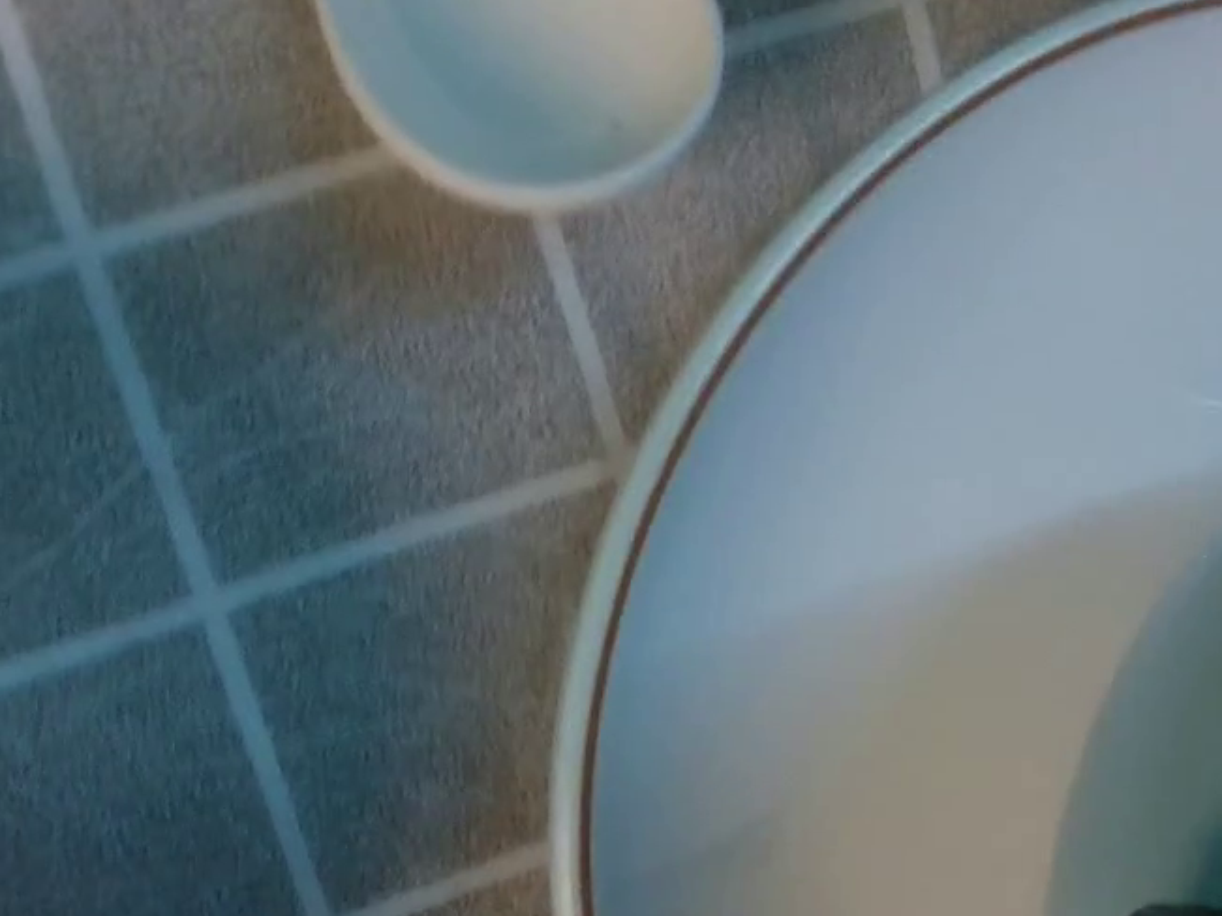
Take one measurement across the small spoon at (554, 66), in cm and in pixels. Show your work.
Real span: about 3.7 cm
Edges: (335, 66), (723, 66)
Span in the image = 723 - 335 = 388 px
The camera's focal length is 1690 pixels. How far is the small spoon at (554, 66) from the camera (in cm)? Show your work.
Depth = focal length * real span / span in the image = 1690 * 3.7 / 388 = 16.1 cm
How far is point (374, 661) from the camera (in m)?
0.184
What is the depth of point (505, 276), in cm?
18.2
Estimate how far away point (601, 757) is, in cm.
17.0
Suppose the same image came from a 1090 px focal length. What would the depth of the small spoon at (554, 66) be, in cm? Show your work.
Depth = focal length * real span / span in the image = 1090 * 3.7 / 388 = 10.4 cm
